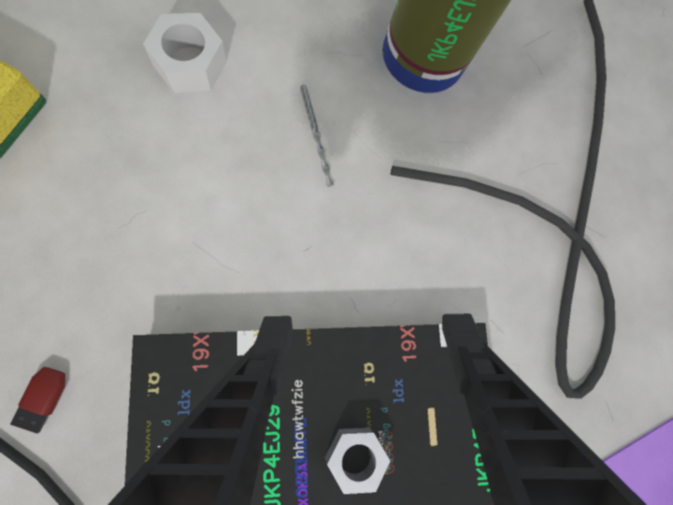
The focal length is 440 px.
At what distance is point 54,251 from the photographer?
0.24m

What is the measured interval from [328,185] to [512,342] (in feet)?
0.47

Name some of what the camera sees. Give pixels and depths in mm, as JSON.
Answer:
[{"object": "nut", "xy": [371, 471], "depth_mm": 207}, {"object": "book", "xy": [322, 402], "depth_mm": 221}, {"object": "plug", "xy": [39, 399], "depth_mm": 217}]

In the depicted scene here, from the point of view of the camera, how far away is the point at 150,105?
265 millimetres

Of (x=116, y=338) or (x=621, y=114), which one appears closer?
(x=116, y=338)

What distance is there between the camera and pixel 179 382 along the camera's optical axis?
0.705 ft

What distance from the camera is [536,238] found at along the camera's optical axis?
0.28 m

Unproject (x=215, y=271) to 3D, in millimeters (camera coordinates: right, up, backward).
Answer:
(-69, -11, -248)

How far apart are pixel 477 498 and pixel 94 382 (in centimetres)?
20.5

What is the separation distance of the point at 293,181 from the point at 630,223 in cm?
22.1

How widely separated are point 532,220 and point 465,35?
119 millimetres

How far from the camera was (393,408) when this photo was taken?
224 mm

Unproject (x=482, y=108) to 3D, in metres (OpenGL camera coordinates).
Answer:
(0.098, 0.096, -0.292)

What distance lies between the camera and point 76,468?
22.0cm

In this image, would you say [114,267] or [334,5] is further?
[334,5]

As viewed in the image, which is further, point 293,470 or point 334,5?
point 334,5

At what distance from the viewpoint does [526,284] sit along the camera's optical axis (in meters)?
0.27

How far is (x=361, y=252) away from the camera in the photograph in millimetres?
261
